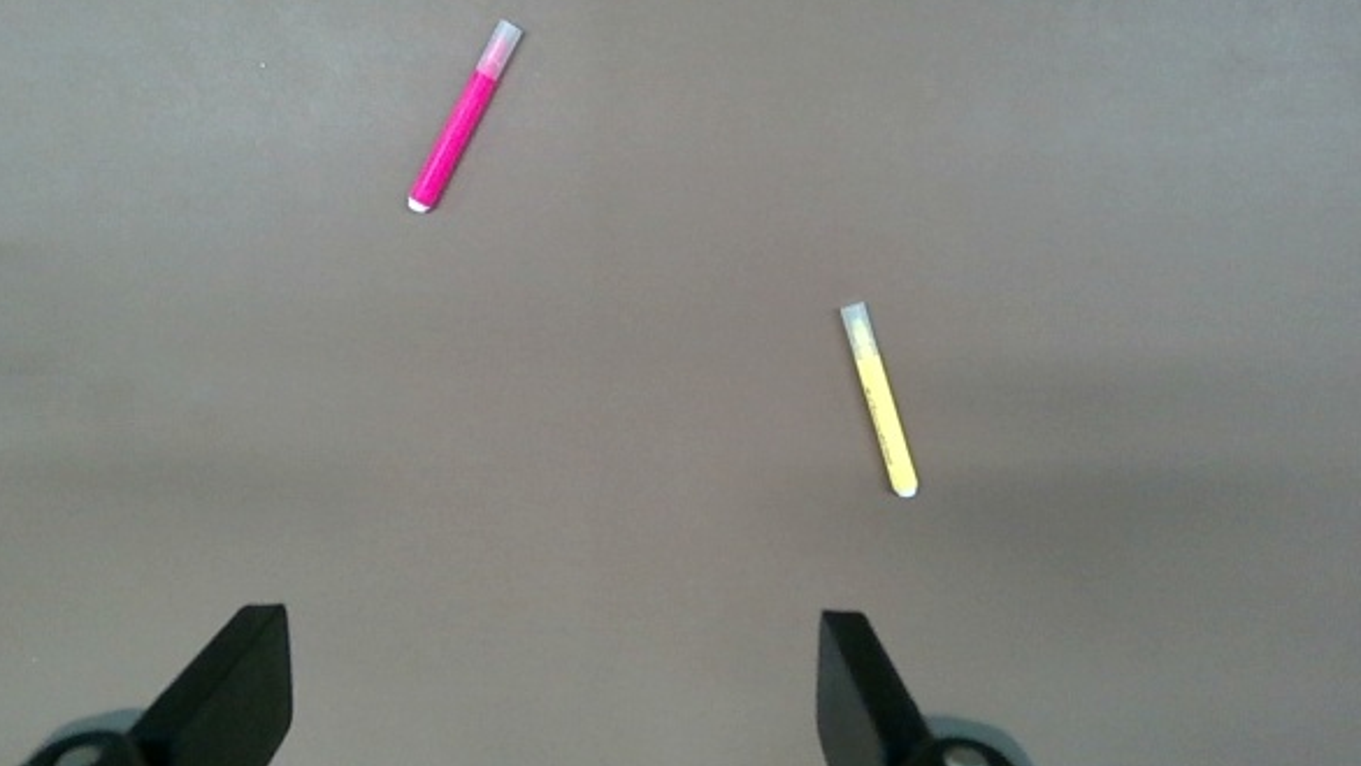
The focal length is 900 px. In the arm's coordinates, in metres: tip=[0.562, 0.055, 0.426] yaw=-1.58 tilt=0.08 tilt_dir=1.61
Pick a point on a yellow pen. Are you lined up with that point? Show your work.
Yellow pen: pixel (858, 323)
Going straight down, the gripper lands at: (654, 317)
Gap right in the image ≈ 0.130 m
Gap up in the image ≈ -0.004 m
Image right, in the arm's axes = (cos(yaw), sin(yaw)) = (cos(-1.58), sin(-1.58)) = (-0.009, -1.000)
Image up, in the arm's axes = (-sin(yaw), cos(yaw)) = (1.000, -0.009)
Move = gap right · image right + gap up · image up = 0.130 · (-0.009, -1.000) + (-0.004) · (1.000, -0.009) = (-0.005, -0.130) m
Goal = tip + move = (0.562, 0.055) + (-0.005, -0.130) = (0.557, -0.075) m
Length of the move = √((-0.005)² + (-0.130)²) = 0.130 m
Lined up (within 0.02 m)? 0.130 ≥ 0.02, so no
